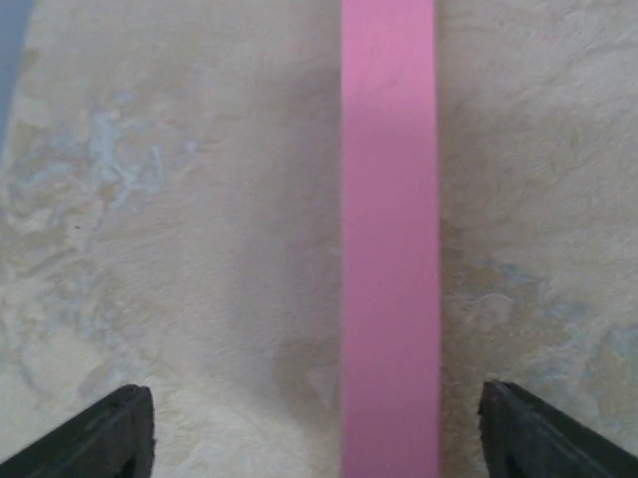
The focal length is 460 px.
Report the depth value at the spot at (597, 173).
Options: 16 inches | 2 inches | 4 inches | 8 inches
4 inches
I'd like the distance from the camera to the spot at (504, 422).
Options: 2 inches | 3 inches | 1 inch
3 inches
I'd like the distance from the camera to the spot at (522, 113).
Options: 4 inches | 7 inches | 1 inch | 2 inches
4 inches
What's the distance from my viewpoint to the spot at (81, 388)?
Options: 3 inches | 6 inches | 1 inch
6 inches
